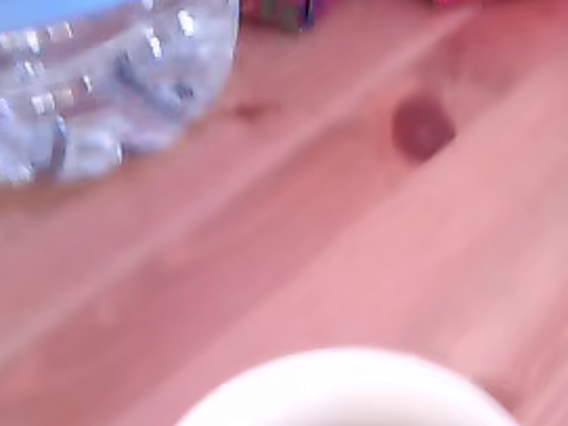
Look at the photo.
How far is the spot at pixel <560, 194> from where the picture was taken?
35.1 cm
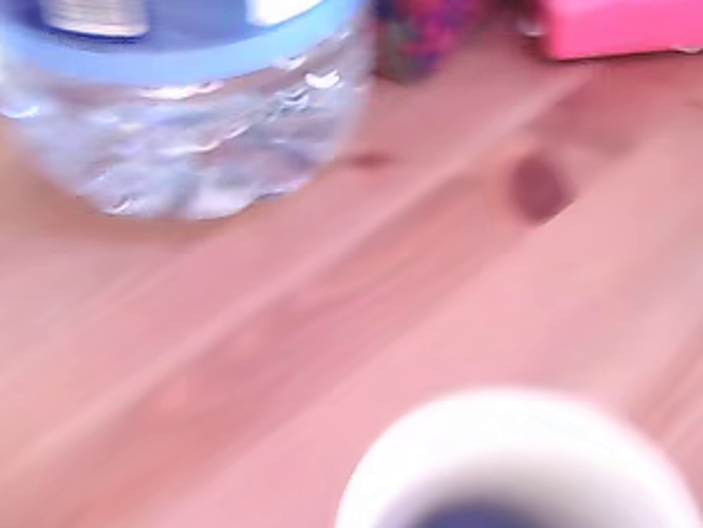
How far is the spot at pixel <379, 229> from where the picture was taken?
42.2 cm
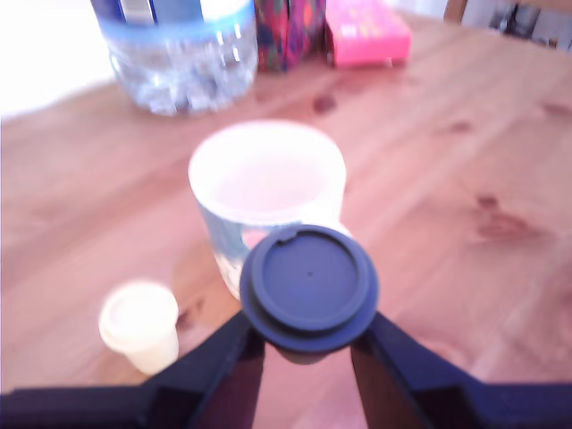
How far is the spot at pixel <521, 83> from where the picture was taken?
44.7 cm
